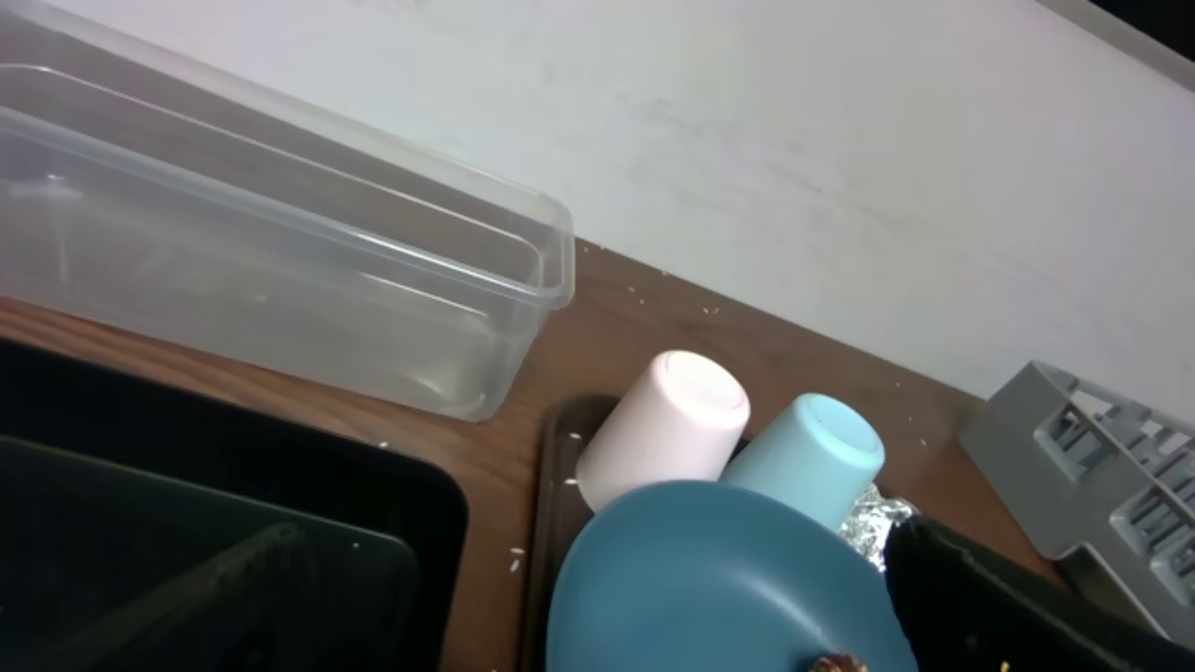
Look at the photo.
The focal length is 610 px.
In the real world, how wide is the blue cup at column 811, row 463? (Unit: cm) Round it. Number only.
6
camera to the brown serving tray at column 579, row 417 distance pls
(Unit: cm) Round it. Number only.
38
